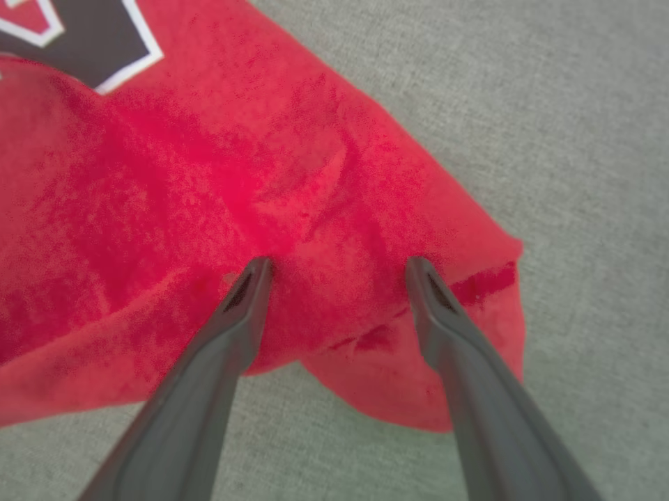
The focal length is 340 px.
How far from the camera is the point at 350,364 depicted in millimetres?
114

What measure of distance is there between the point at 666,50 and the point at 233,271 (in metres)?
0.215

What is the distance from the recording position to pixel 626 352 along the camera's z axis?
0.128 meters

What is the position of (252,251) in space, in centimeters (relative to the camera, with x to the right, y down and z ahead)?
(-2.7, 0.0, 11.3)

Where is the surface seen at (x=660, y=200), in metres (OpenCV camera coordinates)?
(0.135, -0.021, 0.136)

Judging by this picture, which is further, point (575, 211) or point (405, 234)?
point (575, 211)

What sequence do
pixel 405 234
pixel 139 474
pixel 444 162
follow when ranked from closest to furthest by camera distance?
pixel 139 474 < pixel 405 234 < pixel 444 162

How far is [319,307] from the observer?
11.1 cm

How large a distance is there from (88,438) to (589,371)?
0.184 metres

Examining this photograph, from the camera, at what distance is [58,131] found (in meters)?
0.112

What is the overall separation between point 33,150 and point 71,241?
34 millimetres

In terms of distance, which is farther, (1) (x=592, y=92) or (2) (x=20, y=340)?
(1) (x=592, y=92)

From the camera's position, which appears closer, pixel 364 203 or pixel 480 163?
pixel 364 203

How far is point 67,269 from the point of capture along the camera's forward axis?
0.113 metres

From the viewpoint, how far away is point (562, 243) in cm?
13.0

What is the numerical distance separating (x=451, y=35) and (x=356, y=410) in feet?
0.495

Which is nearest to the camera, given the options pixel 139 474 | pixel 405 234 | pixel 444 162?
pixel 139 474

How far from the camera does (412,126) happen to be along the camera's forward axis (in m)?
0.130

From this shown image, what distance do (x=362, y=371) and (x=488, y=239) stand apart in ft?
0.198

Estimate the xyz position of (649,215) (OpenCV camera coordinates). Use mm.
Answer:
(129, -14, 135)

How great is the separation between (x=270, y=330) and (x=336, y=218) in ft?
0.141

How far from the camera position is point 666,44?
0.148 m

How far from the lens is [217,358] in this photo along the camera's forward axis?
0.073 m
